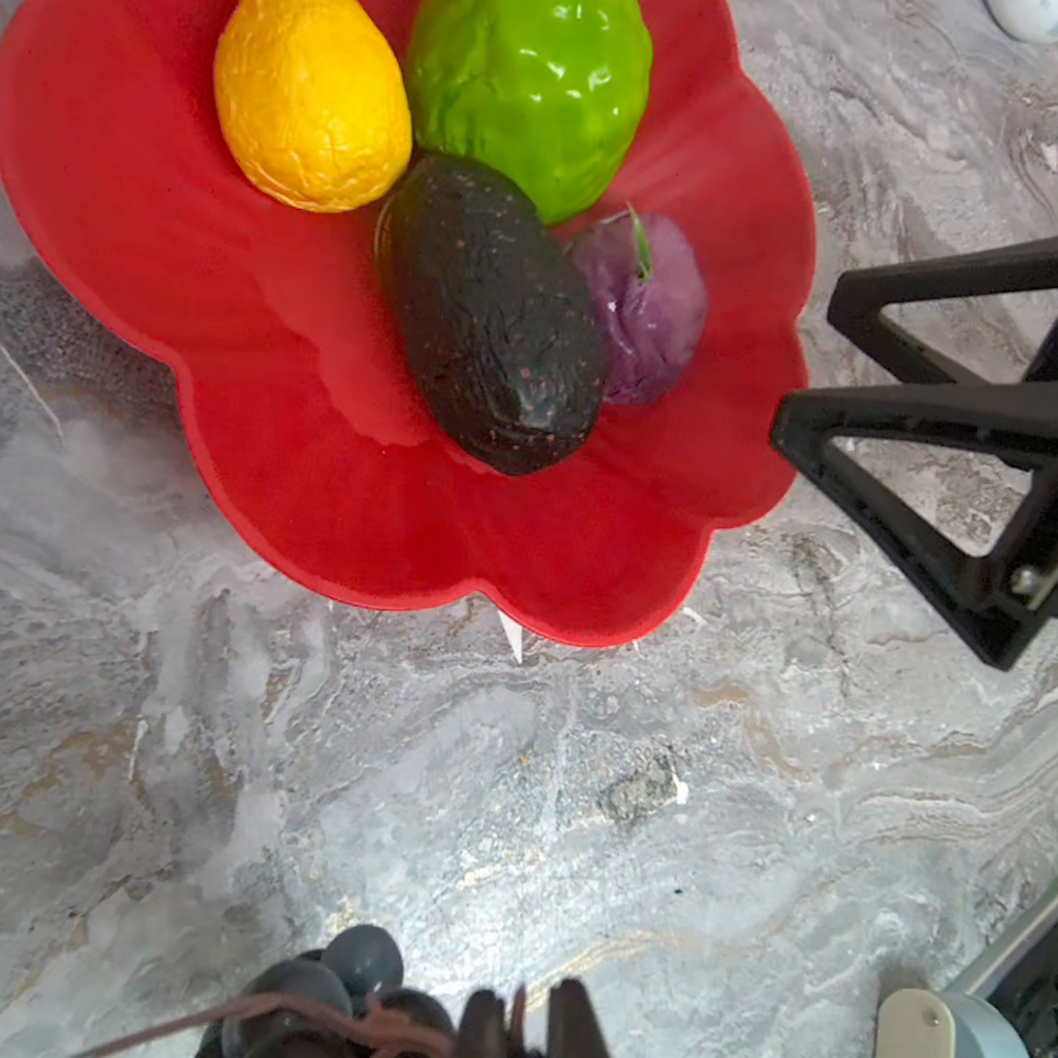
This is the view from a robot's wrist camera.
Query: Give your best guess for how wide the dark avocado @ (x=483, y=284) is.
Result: 56 mm
